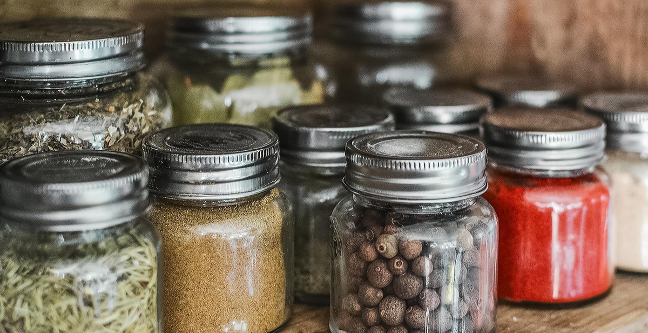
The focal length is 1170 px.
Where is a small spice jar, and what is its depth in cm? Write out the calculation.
Pixel: (318, 181)
Edge pixels: (301, 300), (328, 105)
Apparent span = √((328 − 301)² + (300 − 105)²) = 197 px
Physical span ≈ 8.6 cm
Distance from the camera = focal length × physical span ÷ apparent span = 1170 × 8.6 ÷ 197 = 51.1 cm
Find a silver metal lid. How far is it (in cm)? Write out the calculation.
Pixel: (241, 30)
Edge pixels: (169, 31), (312, 28)
Apparent span = √((312 − 169)² + (31 − 28)²) = 143 px
Physical span ≈ 6.7 cm
Distance from the camera = focal length × physical span ÷ apparent span = 1170 × 6.7 ÷ 143 = 54.8 cm
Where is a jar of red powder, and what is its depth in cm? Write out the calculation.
Pixel: (549, 204)
Edge pixels: (538, 111), (561, 304)
Apparent span = √((561 − 538)² + (304 − 111)²) = 194 px
Physical span ≈ 8.4 cm
Distance from the camera = focal length × physical span ÷ apparent span = 1170 × 8.4 ÷ 194 = 50.7 cm
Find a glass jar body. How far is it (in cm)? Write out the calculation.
Pixel: (237, 87)
Edge pixels: (166, 87), (322, 86)
Apparent span = √((322 − 166)² + (87 − 86)²) = 156 px
Physical span ≈ 7.3 cm
Distance from the camera = focal length × physical span ÷ apparent span = 1170 × 7.3 ÷ 156 = 54.8 cm
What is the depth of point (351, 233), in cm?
47.0
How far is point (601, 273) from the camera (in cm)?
52.1
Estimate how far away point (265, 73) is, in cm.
55.1
